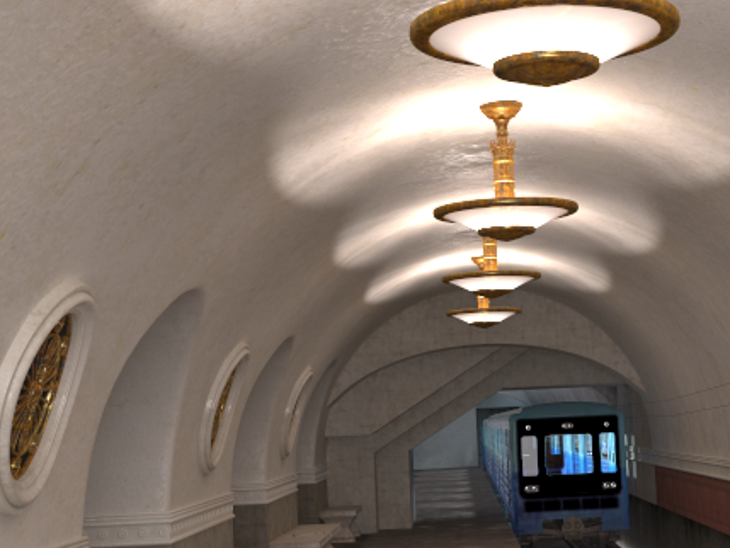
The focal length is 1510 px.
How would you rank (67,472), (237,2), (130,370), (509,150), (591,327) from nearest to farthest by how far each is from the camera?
(237,2), (67,472), (509,150), (130,370), (591,327)

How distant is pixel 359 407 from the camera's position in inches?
1007

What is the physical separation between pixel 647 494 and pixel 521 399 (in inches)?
1355

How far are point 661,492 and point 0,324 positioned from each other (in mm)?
18861

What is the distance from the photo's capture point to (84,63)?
6057 mm

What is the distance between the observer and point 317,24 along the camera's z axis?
746cm

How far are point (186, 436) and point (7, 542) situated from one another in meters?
4.79

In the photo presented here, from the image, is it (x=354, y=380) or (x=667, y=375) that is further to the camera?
(x=354, y=380)

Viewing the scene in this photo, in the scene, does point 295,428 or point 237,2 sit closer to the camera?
point 237,2

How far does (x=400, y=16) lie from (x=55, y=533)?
3561 millimetres

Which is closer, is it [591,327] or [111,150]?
[111,150]

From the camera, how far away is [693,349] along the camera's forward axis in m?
18.1

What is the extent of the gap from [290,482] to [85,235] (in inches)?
523

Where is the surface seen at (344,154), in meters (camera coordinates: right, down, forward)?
(-0.14, -0.85, 10.72)

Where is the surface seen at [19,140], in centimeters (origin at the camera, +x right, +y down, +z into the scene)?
(-135, -53, 610)

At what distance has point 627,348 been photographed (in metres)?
23.6

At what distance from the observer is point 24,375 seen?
24.3 ft

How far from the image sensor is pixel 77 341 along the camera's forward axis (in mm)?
8273

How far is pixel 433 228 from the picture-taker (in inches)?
647

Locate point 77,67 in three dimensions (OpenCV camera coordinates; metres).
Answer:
(-1.12, -0.81, 6.03)

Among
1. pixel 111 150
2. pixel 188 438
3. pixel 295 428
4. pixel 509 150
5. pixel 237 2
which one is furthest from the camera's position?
pixel 295 428

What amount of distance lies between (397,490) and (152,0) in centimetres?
2157

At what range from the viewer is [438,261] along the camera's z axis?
19742 mm
